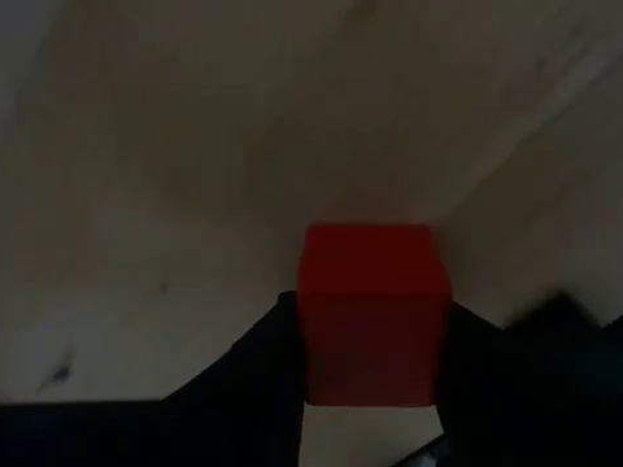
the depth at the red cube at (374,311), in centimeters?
About 8.5 centimeters.

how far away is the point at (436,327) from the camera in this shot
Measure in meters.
About 0.083 meters.

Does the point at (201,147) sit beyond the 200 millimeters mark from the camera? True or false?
False.

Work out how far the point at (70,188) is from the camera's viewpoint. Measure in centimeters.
About 10.9 centimeters.

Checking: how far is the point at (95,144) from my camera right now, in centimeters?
About 10.3 centimeters.

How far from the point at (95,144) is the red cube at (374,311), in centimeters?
About 7.7 centimeters.

